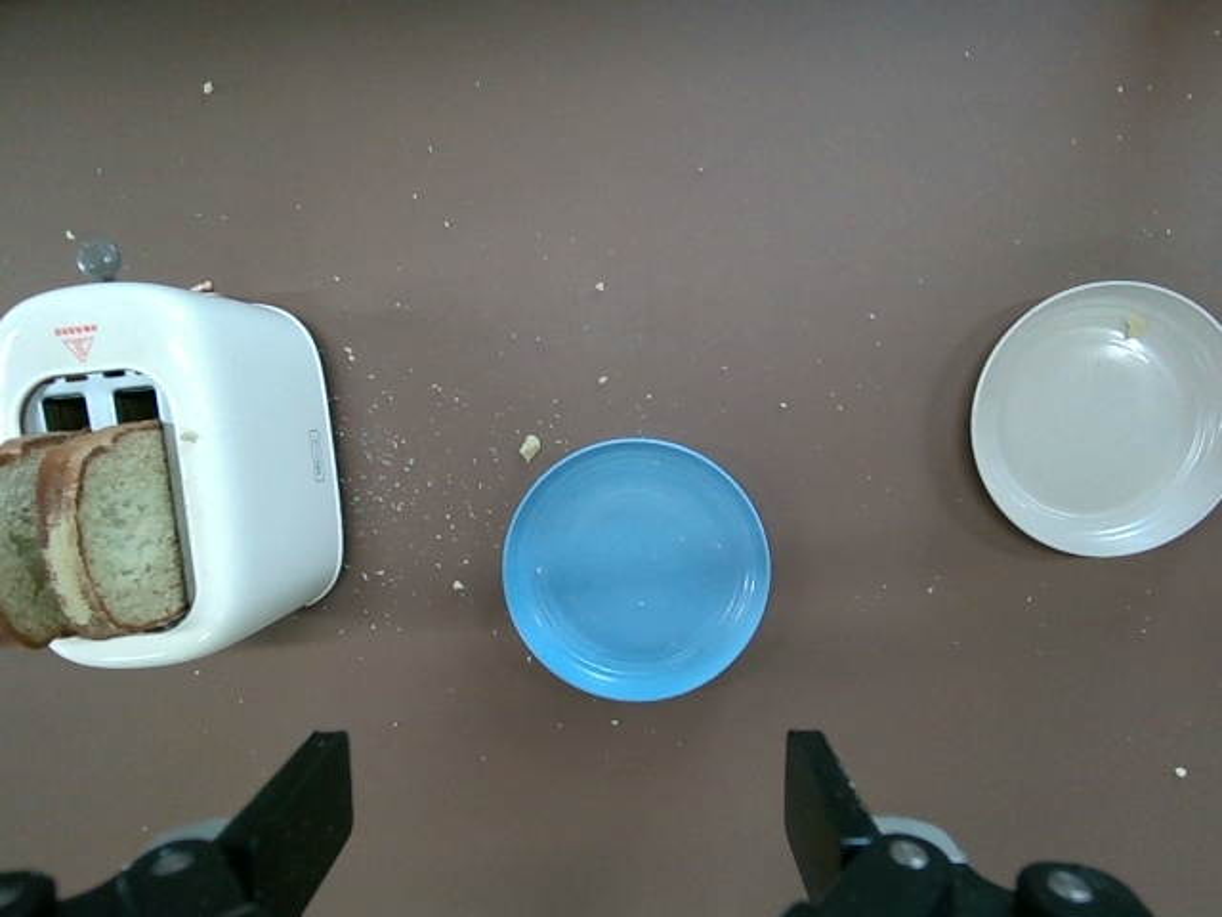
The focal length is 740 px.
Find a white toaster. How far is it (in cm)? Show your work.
Location: (96, 354)
Edges: (144, 283), (198, 656)
Size in pixels = √((198 − 144)² + (656 − 283)²) = 377 px
True size ≈ 21.3 cm
Distance = focal length × true size ÷ size in pixels = 740 × 21.3 ÷ 377 = 41.8 cm
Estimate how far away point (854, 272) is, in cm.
54.6
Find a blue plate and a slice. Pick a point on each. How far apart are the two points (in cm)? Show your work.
Blue plate: pixel (638, 568), depth ≈ 56.4 cm
Slice: pixel (111, 554), depth ≈ 36.9 cm
Gap in the image plane ≈ 27.2 cm
Depth gap = 56.4 − 36.9 = 19.5 cm
Straight-line distance = √(gap in the image plane² + depth gap²) = √(27.2² + 19.5²) = 33.5 cm
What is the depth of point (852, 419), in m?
0.554
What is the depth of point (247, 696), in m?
0.590
